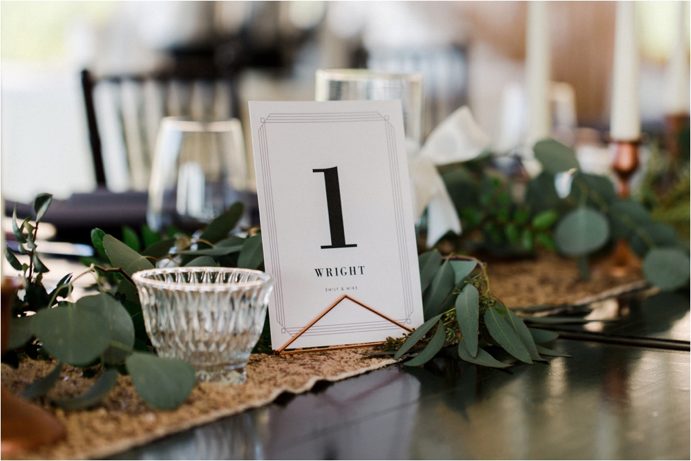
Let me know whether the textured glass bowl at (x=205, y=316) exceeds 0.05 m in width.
Yes
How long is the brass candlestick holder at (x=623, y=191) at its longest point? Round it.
0.13 m
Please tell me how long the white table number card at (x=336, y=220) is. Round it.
0.15 m
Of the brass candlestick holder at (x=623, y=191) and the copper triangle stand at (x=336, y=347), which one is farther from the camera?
The brass candlestick holder
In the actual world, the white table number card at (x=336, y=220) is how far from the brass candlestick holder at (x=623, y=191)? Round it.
0.47 m
